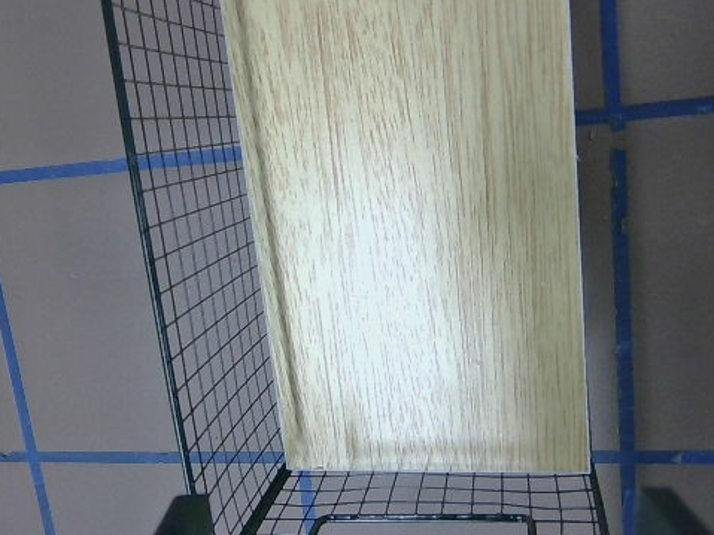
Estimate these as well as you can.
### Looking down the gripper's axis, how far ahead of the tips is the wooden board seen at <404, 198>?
18.3 cm

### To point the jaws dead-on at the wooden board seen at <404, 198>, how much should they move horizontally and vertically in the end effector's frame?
right 0.8 cm, up 6.8 cm

